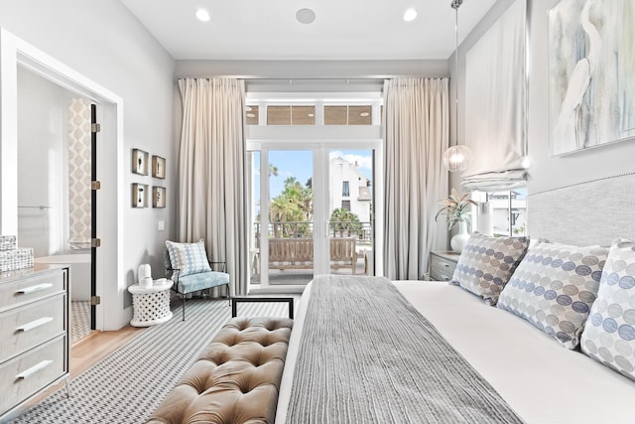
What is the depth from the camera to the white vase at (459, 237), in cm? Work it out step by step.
Edges: (466, 223), (452, 252)
Actual size parallel to the image plane: about 33.8 cm
Size in the image = sqrt((466 - 452)^2 + (252 - 223)^2) = 32 px
Focal length: about 330 px
Depth = focal length * actual size / size in the image = 330 * 33.8 / 32 = 348.6 cm
